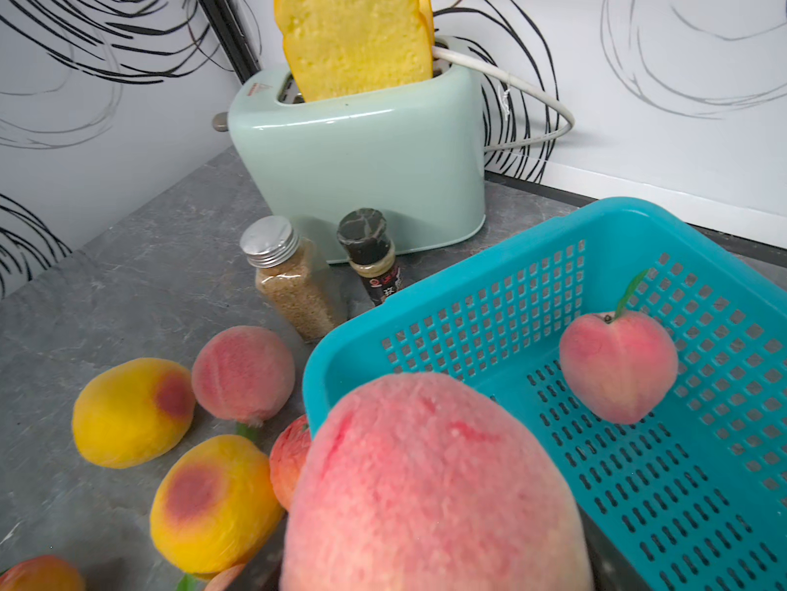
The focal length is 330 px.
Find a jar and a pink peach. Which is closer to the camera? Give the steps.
Jar: at (297, 284), depth ≈ 27.2 cm
Pink peach: at (435, 501), depth ≈ 6.0 cm
Comparison: 6.0 < 27.2
Answer: pink peach
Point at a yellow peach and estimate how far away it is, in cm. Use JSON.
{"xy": [215, 508], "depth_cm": 19.7}
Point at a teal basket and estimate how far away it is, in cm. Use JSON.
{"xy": [759, 485], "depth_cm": 21.2}
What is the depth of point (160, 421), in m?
0.258
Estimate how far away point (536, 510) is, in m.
0.064
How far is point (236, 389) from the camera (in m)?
0.246
